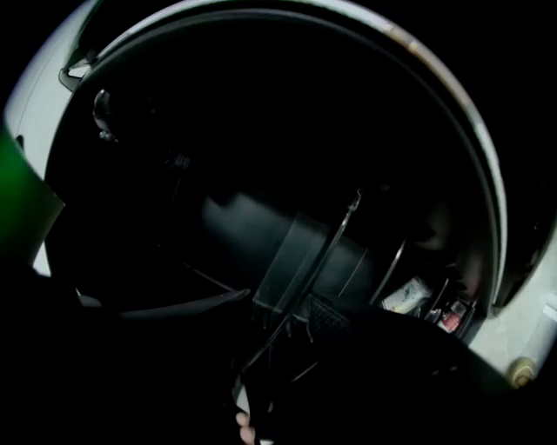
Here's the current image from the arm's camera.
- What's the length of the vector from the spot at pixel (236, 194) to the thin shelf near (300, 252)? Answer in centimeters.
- 21.0 cm
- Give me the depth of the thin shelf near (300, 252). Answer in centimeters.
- 31.2 cm
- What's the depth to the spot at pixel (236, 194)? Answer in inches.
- 12.0 in
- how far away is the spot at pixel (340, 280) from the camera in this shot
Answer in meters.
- 0.316 m
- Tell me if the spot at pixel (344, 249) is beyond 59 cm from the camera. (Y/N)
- N
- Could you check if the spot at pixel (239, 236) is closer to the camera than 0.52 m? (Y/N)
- Y
